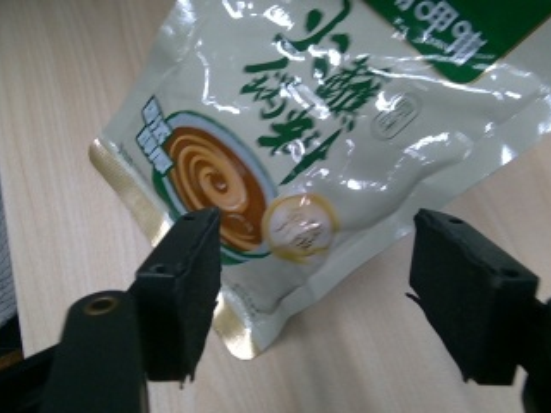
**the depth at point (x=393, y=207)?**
0.13 metres

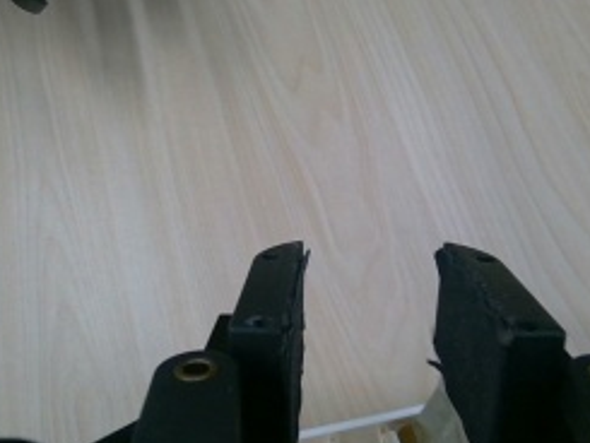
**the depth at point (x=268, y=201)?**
0.32 metres

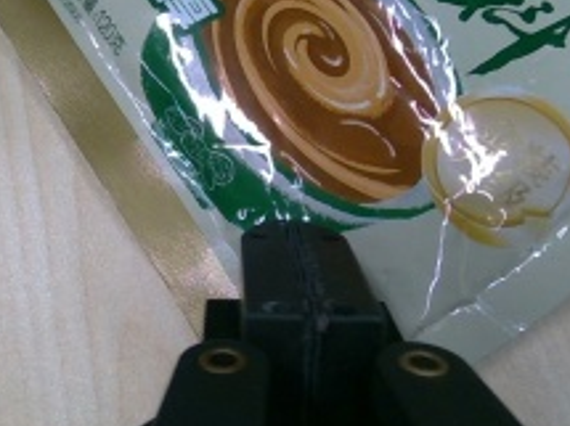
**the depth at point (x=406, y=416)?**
0.06 metres

